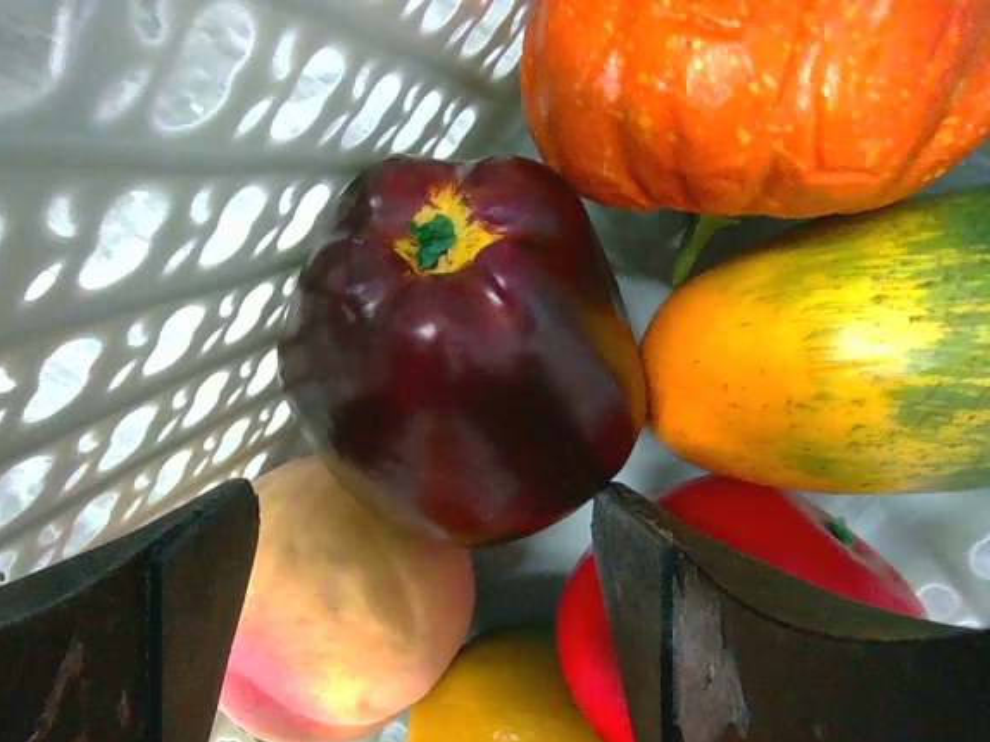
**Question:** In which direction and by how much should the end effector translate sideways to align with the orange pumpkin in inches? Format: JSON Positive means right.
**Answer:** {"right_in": 1.8}

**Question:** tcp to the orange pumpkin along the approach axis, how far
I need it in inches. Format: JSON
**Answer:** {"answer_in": 0.8}

